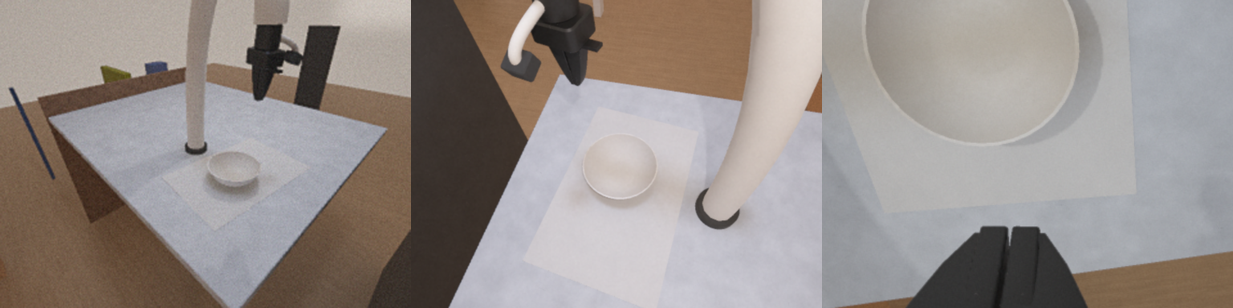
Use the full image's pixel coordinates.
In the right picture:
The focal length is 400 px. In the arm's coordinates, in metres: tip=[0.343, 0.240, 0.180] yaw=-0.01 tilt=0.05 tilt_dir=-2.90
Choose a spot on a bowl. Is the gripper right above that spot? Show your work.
Bowl: pixel (971, 38)
Going straight down, the gripper lands at: (1058, 32)
Offset right in the picture ~ -0.078 m
Offset up in the picture ~ -0.012 m
Picture right, in the arm's axes = (cos(yaw), sin(yaw)) = (cos(-0.01), sin(-0.01)) = (1.000, -0.010)
Picture up, in the arm's axes = (-sin(yaw), cos(yaw)) = (0.010, 1.000)
Move = offset right * picture right + offset up * picture up = -0.078 * (1.000, -0.010) + (-0.012) * (0.010, 1.000) = (-0.078, -0.011) m
Target = tip + move = (0.343, 0.240) + (-0.078, -0.011) = (0.265, 0.229) m
Length of the move = sqrt((-0.078)**2 + (-0.011)**2) = 0.079 m
Lined up (within 0.02 m)? 0.079 >= 0.02, so no
